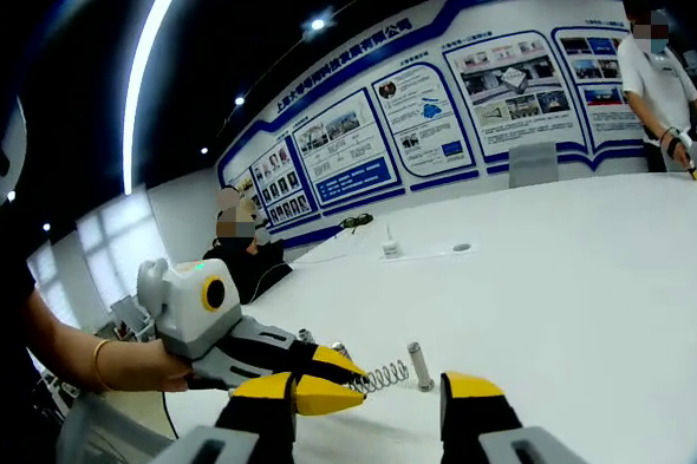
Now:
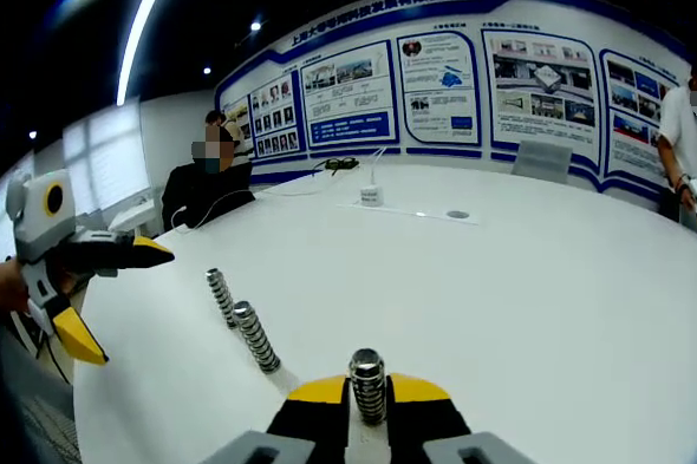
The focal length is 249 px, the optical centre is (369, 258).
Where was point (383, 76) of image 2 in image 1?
[369, 123]
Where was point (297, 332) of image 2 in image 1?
[368, 358]
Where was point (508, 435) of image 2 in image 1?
[508, 383]
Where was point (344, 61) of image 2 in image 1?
[330, 118]
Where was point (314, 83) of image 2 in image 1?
[309, 144]
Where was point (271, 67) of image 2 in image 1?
[264, 137]
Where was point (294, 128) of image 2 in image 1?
[301, 191]
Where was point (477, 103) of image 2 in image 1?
[461, 125]
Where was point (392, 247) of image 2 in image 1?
[418, 288]
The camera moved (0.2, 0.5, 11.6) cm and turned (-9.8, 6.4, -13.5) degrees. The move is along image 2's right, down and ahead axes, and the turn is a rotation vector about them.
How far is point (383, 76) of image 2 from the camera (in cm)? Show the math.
Match in image 1: (369, 123)
Lens distortion: too large to triangulate
Depth by eye ≈ 185.8 cm
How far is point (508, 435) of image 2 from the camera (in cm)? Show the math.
Match in image 1: (508, 383)
Lens distortion: too large to triangulate
Depth by eye ≈ 9.8 cm
